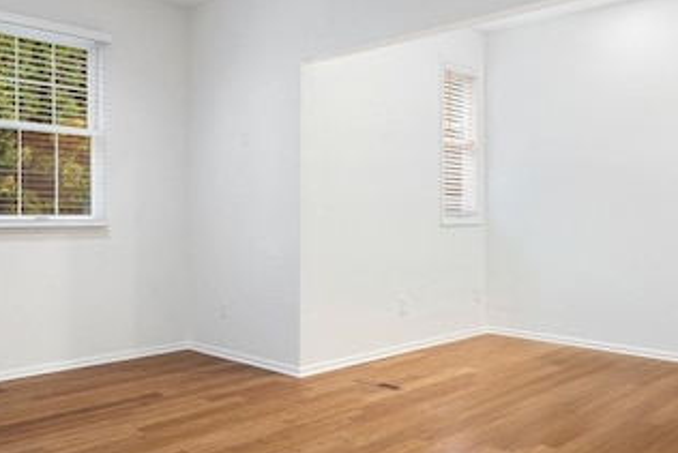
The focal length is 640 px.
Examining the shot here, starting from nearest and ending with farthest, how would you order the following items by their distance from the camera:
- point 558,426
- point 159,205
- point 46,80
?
point 558,426 → point 46,80 → point 159,205

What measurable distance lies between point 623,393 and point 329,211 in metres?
2.28

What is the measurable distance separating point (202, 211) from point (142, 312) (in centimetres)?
100

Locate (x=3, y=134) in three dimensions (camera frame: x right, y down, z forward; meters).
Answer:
(-2.40, -0.66, 4.21)

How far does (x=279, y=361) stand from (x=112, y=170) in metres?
2.00

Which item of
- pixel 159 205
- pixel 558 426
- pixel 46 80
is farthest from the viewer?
pixel 159 205

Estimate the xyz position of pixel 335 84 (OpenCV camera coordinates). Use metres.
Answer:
(-0.05, -1.11, 5.01)

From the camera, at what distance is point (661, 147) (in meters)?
5.81

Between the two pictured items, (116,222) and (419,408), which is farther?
(116,222)

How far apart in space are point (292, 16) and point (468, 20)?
4.74 feet

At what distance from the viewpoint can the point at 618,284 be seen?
237 inches

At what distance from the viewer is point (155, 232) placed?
17.2 ft

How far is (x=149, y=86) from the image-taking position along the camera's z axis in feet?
17.0

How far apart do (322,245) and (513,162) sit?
2690 millimetres

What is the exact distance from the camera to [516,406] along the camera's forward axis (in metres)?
4.12

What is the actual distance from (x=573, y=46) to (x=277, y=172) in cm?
319

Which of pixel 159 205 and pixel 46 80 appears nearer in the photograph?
pixel 46 80

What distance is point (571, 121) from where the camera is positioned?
628 centimetres

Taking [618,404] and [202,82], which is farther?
[202,82]

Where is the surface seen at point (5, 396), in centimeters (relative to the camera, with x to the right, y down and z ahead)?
(-216, 110, 385)

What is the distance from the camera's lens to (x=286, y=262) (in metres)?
4.75

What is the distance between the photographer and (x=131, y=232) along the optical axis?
5055 millimetres

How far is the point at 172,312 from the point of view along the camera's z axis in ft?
17.7
